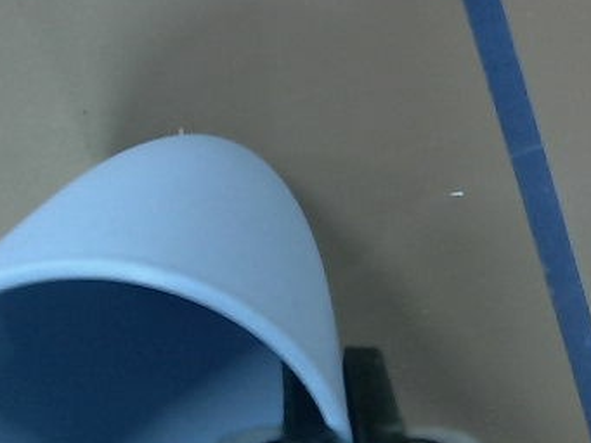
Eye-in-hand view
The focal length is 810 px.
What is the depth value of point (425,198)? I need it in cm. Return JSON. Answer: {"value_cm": 23.5}
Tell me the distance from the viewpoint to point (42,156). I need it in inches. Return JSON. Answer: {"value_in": 9.1}
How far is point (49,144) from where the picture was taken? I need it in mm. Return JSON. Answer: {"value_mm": 230}
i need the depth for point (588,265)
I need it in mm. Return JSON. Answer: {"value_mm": 242}
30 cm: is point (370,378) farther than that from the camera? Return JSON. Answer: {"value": false}
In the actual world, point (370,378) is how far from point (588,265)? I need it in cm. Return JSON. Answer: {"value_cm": 12.5}
